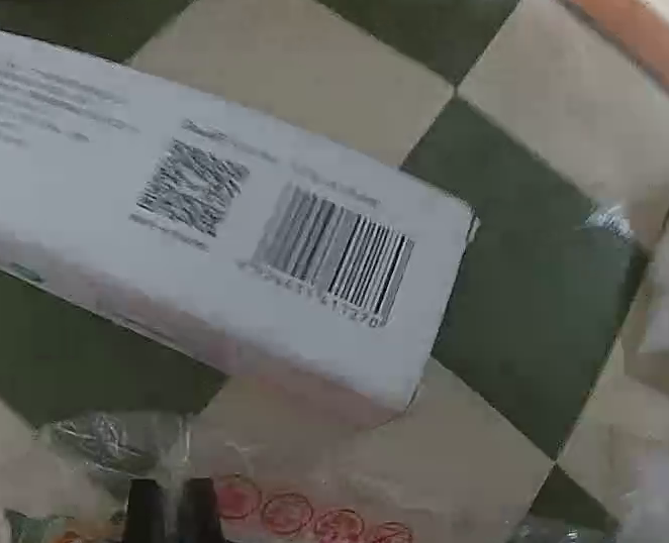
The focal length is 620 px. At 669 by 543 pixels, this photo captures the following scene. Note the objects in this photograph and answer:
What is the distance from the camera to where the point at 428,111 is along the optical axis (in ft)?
0.581

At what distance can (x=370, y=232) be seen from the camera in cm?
12.7

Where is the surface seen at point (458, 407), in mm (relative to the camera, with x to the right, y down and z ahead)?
(31, 32, 147)

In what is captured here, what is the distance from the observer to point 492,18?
0.199 meters

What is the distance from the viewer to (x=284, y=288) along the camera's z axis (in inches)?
4.68

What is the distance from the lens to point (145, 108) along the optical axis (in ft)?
0.419

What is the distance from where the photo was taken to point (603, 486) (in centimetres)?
14.7

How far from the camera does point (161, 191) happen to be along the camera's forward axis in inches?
4.76

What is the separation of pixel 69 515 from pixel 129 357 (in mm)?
39

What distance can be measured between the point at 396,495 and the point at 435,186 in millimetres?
81

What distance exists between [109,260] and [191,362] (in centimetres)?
3.5

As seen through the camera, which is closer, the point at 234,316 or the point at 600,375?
the point at 234,316

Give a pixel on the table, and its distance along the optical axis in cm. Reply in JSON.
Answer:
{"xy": [0, 346], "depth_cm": 13.1}

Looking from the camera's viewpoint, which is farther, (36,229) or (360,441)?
(360,441)

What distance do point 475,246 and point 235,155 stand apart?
0.071 m

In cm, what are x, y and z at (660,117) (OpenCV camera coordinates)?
(12.2, -5.7, 20.1)

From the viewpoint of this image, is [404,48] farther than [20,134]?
Yes

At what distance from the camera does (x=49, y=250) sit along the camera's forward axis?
11.4 cm
